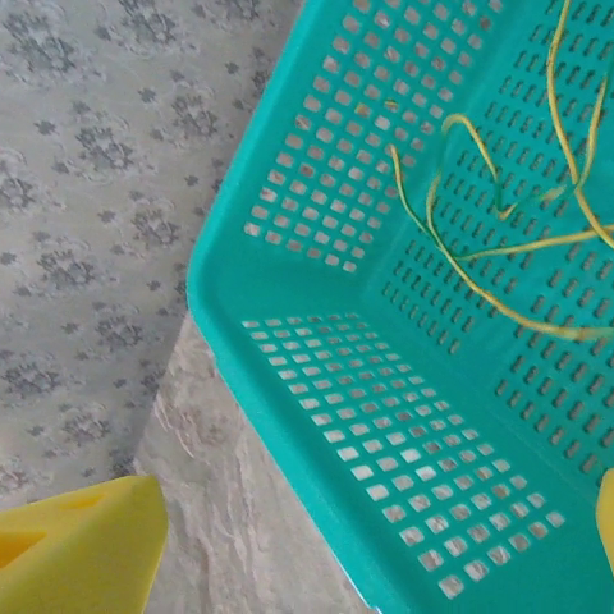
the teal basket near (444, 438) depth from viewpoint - 22.8 cm
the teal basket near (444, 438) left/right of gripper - right
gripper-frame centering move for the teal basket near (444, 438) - 3.0 cm to the right, then 7.9 cm down
